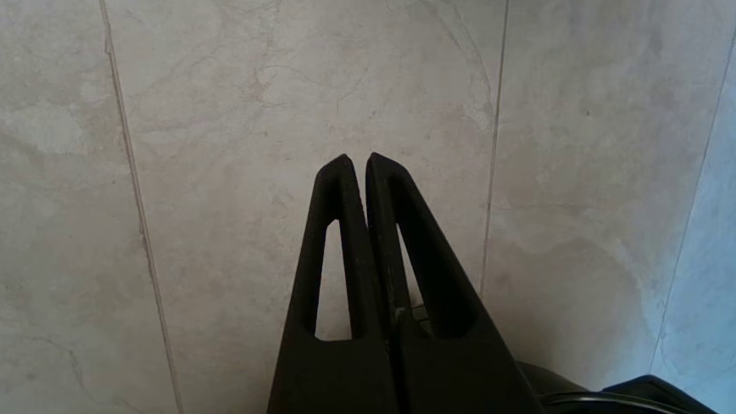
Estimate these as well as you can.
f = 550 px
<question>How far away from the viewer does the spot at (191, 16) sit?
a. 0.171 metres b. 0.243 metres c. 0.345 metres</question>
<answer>c</answer>
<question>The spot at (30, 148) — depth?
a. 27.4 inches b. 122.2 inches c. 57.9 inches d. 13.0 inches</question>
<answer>d</answer>
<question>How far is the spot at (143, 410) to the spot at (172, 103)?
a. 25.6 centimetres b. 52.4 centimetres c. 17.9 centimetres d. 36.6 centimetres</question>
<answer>a</answer>
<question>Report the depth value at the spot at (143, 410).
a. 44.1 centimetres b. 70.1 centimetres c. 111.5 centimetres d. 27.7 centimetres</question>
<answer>a</answer>
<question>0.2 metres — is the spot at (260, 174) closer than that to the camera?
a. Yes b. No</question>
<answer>b</answer>
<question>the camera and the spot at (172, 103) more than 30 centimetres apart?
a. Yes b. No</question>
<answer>a</answer>
